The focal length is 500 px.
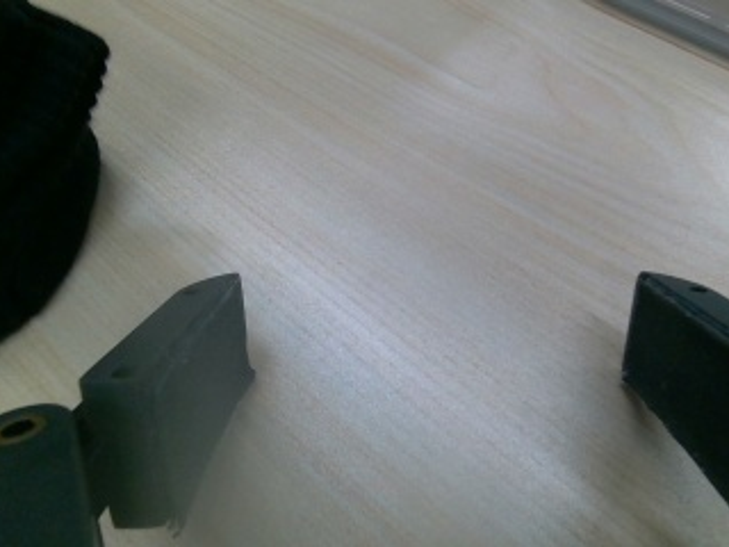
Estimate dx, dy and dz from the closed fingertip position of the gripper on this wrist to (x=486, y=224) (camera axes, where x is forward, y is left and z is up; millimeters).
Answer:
(7, -14, 18)

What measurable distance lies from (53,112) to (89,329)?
0.045m

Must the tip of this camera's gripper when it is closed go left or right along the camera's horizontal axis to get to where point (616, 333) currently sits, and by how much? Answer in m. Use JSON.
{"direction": "right", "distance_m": 0.039}

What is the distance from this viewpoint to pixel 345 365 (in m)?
0.104

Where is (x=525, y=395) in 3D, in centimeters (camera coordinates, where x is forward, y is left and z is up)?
(9.8, -3.3, -2.5)

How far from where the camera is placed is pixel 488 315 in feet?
0.351

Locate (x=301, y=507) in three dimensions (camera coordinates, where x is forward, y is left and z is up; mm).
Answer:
(91, 11, -43)

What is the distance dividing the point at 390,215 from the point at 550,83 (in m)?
0.066

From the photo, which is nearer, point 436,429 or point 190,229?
point 436,429

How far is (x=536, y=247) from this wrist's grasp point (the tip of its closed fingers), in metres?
0.028

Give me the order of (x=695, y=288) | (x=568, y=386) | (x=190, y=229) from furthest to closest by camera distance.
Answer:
(x=190, y=229), (x=568, y=386), (x=695, y=288)

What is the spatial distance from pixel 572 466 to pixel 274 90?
0.405 ft

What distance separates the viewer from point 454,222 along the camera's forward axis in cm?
11.9

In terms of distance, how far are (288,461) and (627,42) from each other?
15.3cm

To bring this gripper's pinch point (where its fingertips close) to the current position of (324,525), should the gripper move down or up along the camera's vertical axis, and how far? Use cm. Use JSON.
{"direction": "down", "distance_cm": 3.9}

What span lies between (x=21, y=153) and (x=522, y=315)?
0.108m

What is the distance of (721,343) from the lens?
65mm

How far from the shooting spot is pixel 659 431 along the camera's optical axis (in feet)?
0.305

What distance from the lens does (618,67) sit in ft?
0.466

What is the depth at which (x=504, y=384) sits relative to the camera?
0.100 metres

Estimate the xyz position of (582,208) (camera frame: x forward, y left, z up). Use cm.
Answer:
(11.9, -5.4, 1.6)

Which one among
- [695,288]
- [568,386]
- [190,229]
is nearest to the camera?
[695,288]

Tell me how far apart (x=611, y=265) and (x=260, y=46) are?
121 mm

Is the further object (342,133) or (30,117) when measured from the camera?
(342,133)

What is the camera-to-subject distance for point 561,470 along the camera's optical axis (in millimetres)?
91

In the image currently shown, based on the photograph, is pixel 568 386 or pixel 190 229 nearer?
pixel 568 386

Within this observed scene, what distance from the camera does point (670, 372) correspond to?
2.96 inches
